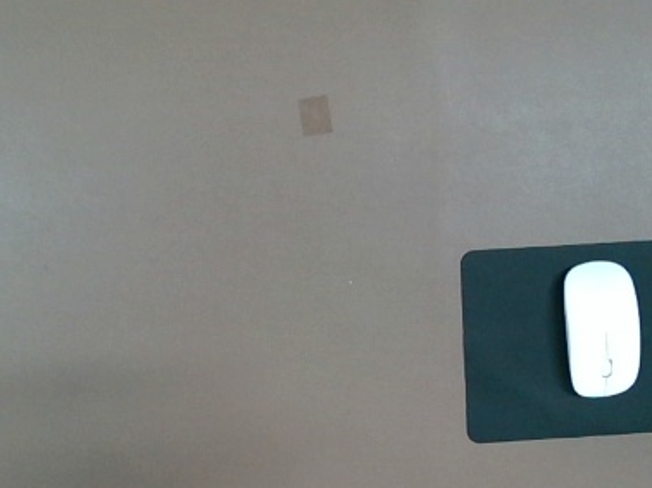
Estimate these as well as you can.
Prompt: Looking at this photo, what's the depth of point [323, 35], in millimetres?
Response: approximately 548mm

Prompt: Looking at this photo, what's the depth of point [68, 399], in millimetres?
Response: approximately 547mm

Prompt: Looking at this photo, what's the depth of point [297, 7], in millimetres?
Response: approximately 548mm

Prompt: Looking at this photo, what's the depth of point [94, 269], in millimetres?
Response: approximately 547mm

